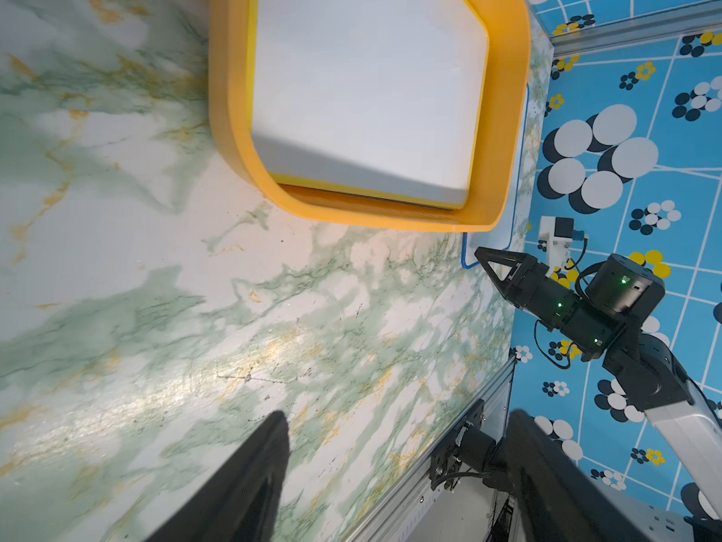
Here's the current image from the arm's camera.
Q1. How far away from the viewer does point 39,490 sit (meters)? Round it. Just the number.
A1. 0.18

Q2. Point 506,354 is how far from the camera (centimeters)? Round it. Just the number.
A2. 79

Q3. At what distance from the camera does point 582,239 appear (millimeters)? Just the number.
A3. 664

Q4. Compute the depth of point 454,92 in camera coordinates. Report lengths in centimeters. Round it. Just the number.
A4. 33

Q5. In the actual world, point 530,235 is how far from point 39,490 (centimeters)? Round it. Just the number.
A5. 85

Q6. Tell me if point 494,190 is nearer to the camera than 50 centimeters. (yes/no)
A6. yes

